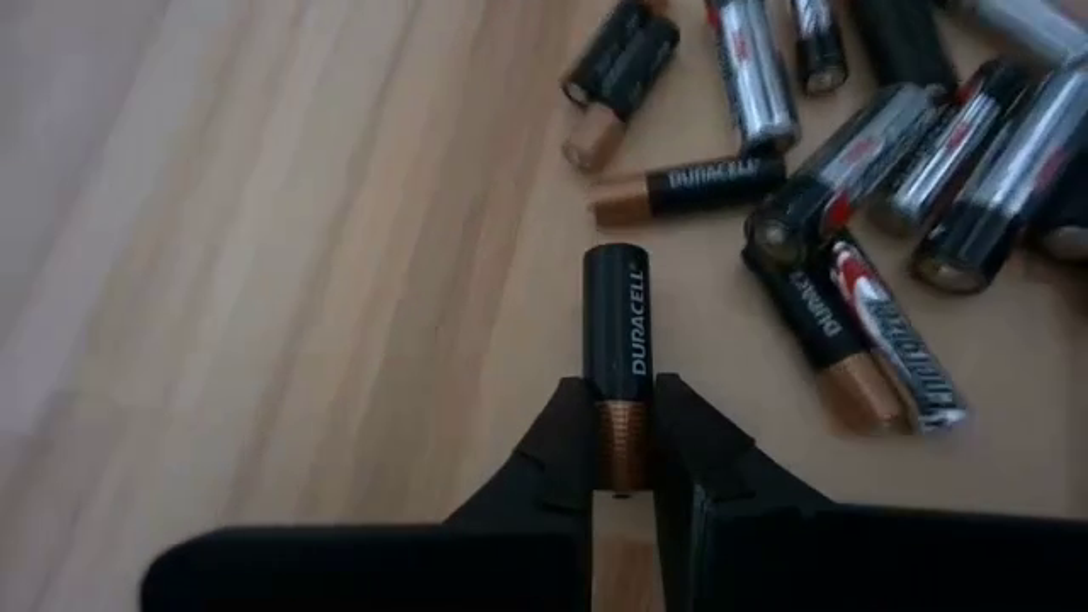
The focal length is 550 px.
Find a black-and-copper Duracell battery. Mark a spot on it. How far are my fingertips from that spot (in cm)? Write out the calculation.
Where the fingertips would meet: at (598, 407), depth ≈ 11.0 cm
Black-and-copper Duracell battery: at (617, 347), depth ≈ 10.2 cm
Forward = object depth − fingertip depth = 10.2 − 11.0 = -0.8 cm
Right of the fingertips ≈ 0.3 cm
Down from the fingertips ≈ -1.2 cm
Total distance = √(forward² + right² + down²) = √((-0.8)² + 0.3² + (-1.2)²) = 1.5 cm
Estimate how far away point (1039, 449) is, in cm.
10.0
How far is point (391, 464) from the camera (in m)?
0.121
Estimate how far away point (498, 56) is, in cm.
15.3
